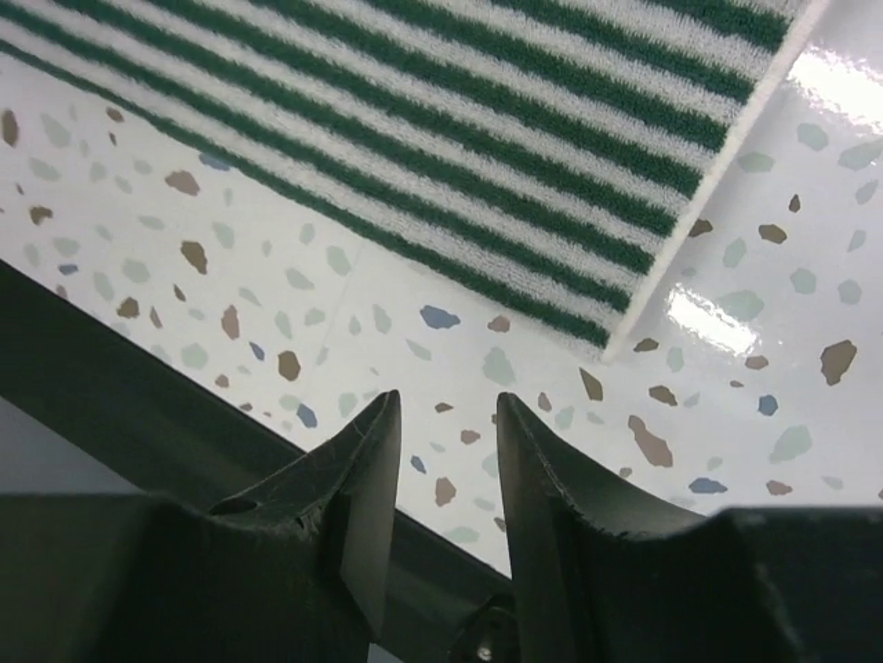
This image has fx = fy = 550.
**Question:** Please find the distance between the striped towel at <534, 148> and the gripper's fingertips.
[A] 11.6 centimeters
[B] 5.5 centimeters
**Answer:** [A]

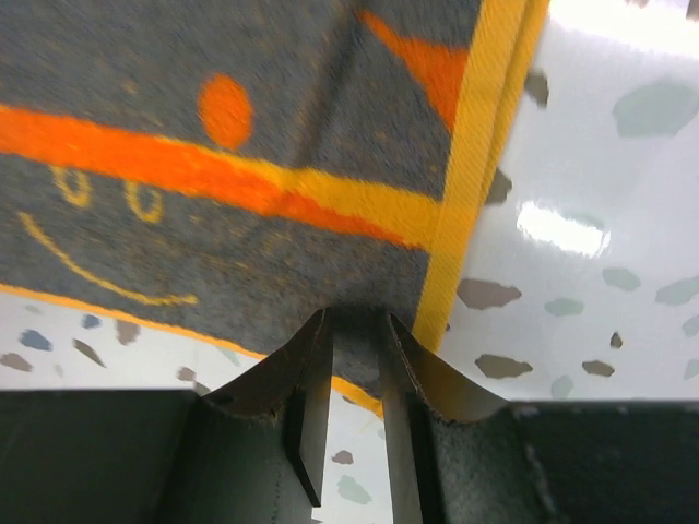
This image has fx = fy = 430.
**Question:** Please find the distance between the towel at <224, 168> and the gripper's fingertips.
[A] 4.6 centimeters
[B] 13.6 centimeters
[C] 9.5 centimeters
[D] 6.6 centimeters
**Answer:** [D]

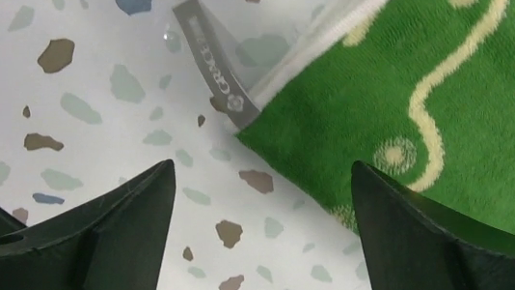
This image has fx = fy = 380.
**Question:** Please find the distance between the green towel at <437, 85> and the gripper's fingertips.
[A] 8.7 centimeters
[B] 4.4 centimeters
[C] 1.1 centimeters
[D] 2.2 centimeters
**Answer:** [A]

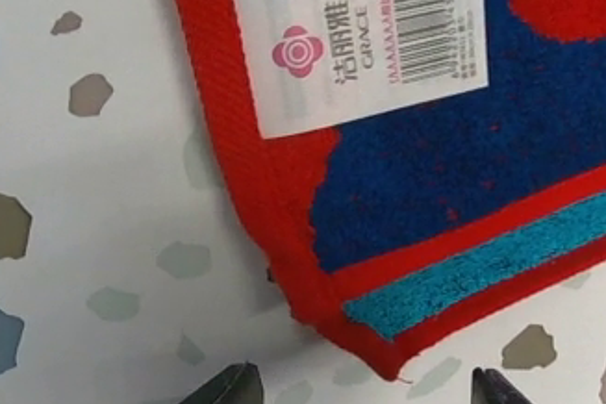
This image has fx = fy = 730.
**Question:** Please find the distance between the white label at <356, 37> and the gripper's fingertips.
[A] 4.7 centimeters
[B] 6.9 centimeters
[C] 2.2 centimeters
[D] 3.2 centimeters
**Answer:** [B]

